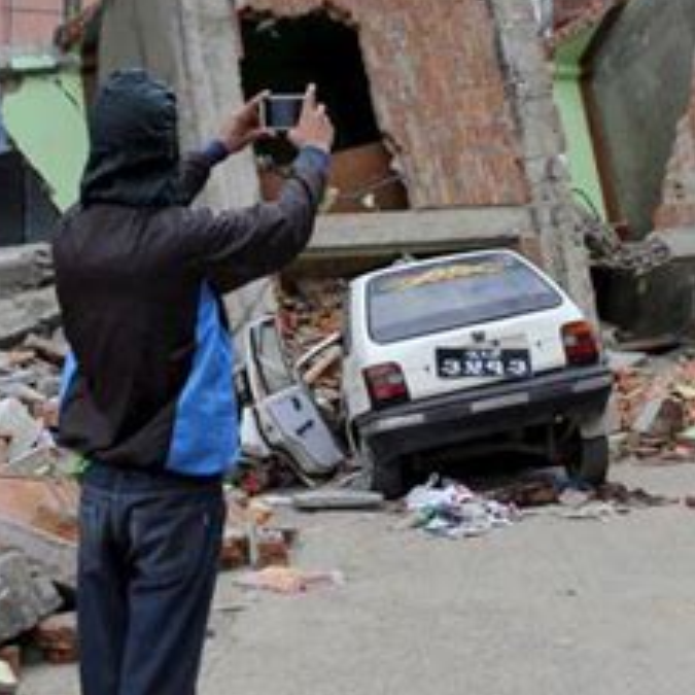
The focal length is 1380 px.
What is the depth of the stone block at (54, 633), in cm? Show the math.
Edge pixels: (60, 611), (60, 663)
Real size ≈ 18.5 cm
Apparent size = 663 - 611 = 52 px
Distance = focal length * real size / apparent size = 1380 * 18.5 / 52 = 491.0 cm
